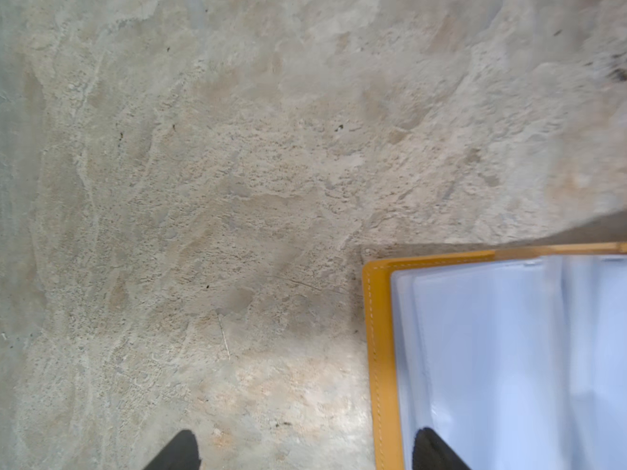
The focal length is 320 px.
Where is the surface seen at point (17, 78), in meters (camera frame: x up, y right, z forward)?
(0.085, -0.173, 0.189)

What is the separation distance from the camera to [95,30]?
177 mm

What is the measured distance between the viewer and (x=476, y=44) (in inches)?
5.50

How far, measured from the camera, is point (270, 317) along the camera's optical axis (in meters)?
0.159

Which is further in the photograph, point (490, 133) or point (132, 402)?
point (132, 402)

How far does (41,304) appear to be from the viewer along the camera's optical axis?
0.188 m

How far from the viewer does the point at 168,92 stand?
169 millimetres

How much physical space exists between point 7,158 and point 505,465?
0.308 m

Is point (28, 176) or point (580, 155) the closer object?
point (580, 155)

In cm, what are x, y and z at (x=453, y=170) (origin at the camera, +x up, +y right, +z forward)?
(2.5, 6.1, 14.1)

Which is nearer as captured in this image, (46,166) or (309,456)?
(309,456)

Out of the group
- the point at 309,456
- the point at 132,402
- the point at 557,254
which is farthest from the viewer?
the point at 132,402

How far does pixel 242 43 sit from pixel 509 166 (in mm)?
133

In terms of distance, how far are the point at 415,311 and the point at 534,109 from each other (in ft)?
0.301

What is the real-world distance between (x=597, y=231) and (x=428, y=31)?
0.341ft

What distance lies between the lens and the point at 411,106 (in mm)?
145

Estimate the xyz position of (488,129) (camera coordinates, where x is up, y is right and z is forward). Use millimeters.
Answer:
(41, 74, 139)

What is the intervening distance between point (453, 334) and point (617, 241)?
0.234 ft

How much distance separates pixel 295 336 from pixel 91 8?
19.7 cm

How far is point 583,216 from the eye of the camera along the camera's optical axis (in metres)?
0.131

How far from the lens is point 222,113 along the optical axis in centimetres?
16.3

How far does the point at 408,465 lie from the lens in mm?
143

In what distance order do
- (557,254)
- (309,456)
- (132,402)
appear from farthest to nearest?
(132,402), (309,456), (557,254)
